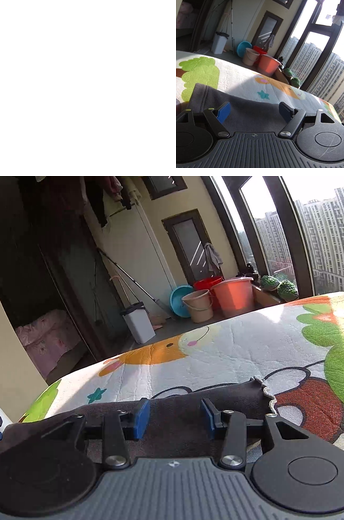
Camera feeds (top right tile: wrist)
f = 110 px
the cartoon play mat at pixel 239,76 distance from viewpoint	373mm
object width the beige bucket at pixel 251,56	255mm
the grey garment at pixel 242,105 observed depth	222mm
